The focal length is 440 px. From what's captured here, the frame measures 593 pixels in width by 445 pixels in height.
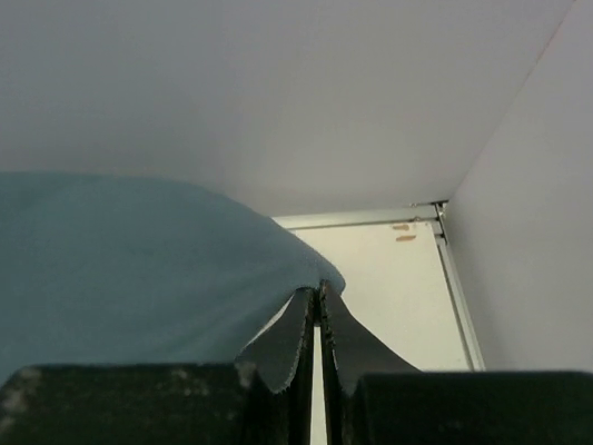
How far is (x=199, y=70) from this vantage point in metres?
0.421

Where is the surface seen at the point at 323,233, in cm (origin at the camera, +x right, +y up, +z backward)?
(4.0, -1.6, -65.0)

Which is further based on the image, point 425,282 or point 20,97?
point 425,282

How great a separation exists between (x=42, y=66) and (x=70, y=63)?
0.96 inches

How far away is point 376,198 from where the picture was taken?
657 mm

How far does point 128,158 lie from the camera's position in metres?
0.521

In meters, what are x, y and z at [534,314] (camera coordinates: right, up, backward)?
(0.278, -0.107, -0.491)

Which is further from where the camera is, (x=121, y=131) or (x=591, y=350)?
(x=121, y=131)

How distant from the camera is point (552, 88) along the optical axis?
433mm

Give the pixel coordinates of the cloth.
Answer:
(102, 265)

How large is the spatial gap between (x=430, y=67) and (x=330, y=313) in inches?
15.74

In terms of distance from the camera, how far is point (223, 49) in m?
0.403

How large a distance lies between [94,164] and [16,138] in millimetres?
79

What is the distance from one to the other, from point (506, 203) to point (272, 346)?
20.40 inches

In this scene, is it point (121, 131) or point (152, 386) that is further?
point (121, 131)

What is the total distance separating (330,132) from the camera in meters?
0.517

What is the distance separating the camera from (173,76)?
0.424 metres

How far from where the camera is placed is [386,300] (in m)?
0.602
